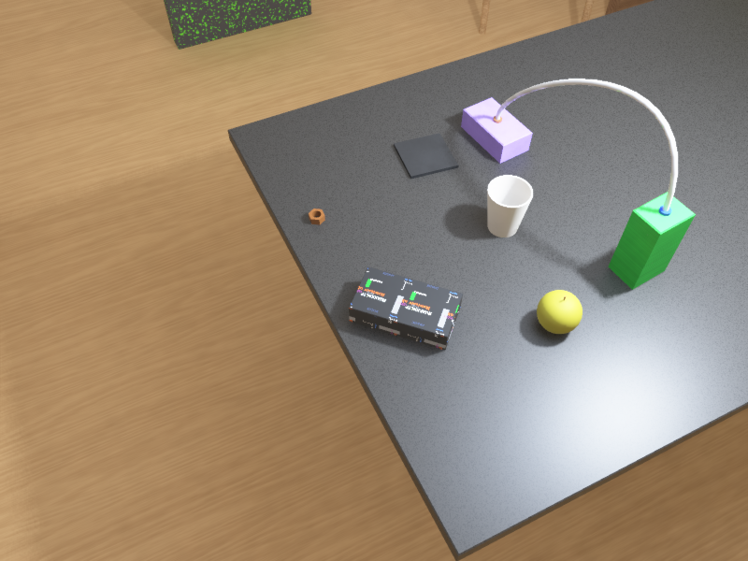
> How far is the box at (406, 308) located from point (490, 67)? Roughly is fine.
They're about 0.7 m apart.
> What's the depth of the cup at (507, 194) in this frame? Roughly is fine.
Depth: 1.2 m.
> the depth at the box at (406, 308)? Roughly is fine.
1.1 m or so.
> depth of point (490, 67)
Roughly is fine.
The depth is 1.5 m.
> Distance between the tile at (425, 155) and the cup at (507, 194) please
Roughly is fine.
About 0.2 m, straight-line.
> what is distance between point (130, 262) and point (324, 373)
Roughly is fine.
approx 0.7 m
> Please report the distance between the lens and point (276, 518). Roughly is fine.
1.6 m.
